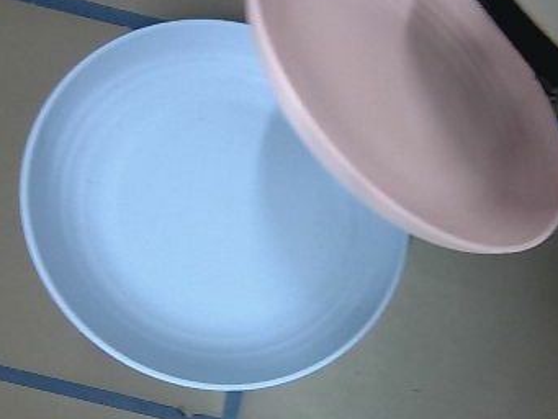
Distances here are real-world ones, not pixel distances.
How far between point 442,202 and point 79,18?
10.34 inches

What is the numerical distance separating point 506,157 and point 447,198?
0.06 meters

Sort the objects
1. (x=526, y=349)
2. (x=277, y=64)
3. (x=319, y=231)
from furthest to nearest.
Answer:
(x=526, y=349)
(x=319, y=231)
(x=277, y=64)

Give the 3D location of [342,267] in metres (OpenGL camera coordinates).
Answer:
(0.036, -0.033, -0.430)

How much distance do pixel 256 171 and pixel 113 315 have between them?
111mm

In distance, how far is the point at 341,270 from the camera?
16.94 inches

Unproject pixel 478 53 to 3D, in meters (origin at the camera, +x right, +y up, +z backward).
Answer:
(0.113, 0.089, -0.422)

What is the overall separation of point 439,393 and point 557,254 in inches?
4.57

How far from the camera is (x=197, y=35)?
424mm

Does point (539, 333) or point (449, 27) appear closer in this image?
point (449, 27)

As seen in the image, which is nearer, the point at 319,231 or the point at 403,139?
the point at 403,139

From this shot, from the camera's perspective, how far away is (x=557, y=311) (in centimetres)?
46.1

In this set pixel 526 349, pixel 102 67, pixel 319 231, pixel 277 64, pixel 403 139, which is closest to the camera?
pixel 277 64

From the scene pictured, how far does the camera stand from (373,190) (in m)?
0.30

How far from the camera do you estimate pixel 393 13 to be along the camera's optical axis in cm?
40.7

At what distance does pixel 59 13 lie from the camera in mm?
487

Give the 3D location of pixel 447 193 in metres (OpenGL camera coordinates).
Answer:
(0.083, 0.008, -0.368)

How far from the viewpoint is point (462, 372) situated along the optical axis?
474mm

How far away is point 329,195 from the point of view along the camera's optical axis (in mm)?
438

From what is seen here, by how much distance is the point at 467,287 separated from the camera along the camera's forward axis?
468 mm

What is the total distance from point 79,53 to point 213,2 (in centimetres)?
9.0

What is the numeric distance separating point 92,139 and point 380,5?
0.17 meters

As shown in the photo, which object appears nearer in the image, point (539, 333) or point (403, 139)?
point (403, 139)
